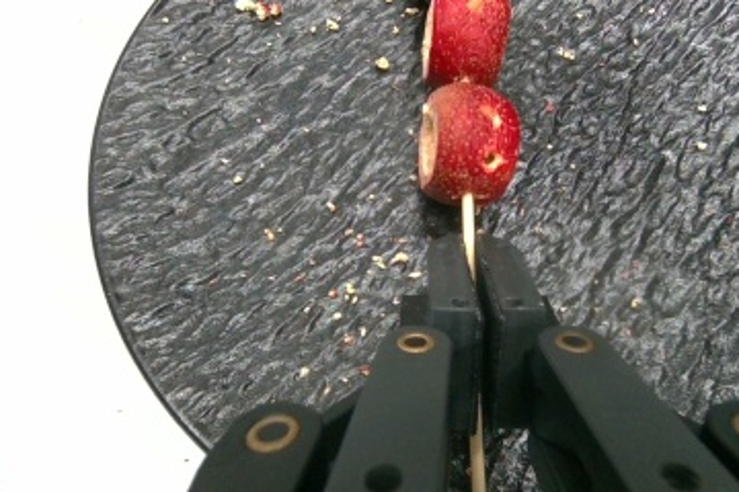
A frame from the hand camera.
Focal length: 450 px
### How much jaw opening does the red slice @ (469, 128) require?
~0.8 inches.

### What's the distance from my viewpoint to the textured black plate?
~4.8 inches.

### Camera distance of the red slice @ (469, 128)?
~3.7 inches.

